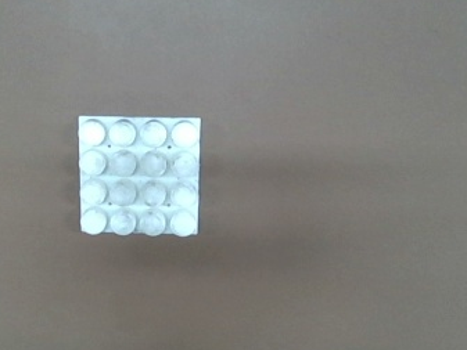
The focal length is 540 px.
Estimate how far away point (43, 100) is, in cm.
57.2
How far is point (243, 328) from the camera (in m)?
0.621
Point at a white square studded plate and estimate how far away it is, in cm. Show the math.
Location: (137, 162)
Opposite edges: (81, 175), (199, 177)
Size in pixels = √((199 − 81)² + (177 − 175)²) = 118 px
Physical size ≈ 12.4 cm
Distance from the camera = focal length × physical size / size in pixels = 540 × 12.4 / 118 = 56.7 cm
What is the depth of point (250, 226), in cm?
59.4
